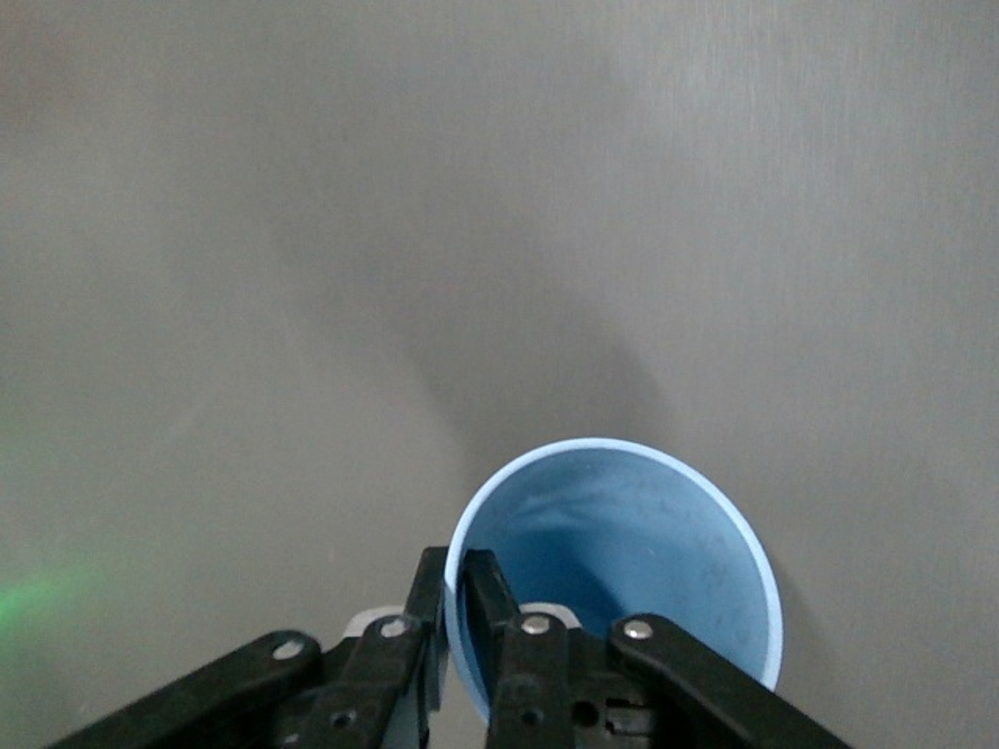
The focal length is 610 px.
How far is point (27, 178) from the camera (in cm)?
39.6
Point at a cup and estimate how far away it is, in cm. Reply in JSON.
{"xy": [604, 529], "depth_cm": 18.6}
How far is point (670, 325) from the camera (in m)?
0.223
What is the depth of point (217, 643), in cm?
35.0
